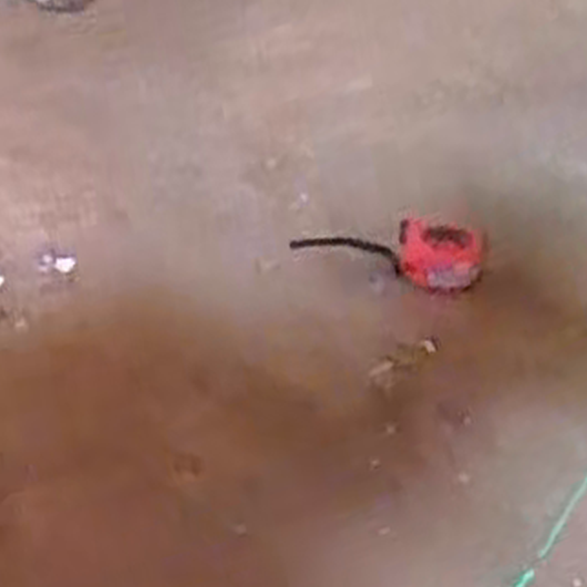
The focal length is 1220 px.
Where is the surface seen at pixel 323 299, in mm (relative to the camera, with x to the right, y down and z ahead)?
(24, 6, 977)

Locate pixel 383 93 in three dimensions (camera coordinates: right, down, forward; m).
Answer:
(0.090, -0.195, 1.222)

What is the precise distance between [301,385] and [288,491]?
0.349 ft

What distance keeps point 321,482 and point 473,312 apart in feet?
0.719

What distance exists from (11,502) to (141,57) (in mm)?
575

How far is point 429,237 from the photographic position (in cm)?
99.9

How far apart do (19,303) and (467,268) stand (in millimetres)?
355

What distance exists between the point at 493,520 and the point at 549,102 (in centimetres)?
58.7

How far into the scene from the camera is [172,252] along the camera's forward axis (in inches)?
41.03

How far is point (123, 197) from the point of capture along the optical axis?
3.635 ft

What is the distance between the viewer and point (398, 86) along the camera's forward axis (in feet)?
4.034

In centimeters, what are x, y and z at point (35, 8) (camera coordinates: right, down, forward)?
(-25.3, -28.0, 126.0)

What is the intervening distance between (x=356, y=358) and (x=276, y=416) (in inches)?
3.36

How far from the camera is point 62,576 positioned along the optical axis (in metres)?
0.753

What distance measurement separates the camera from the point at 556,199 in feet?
3.812

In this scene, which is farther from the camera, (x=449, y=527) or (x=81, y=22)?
(x=81, y=22)

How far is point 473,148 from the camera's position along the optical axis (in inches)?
46.73

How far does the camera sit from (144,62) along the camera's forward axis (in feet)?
4.075

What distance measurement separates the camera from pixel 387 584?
0.748 m
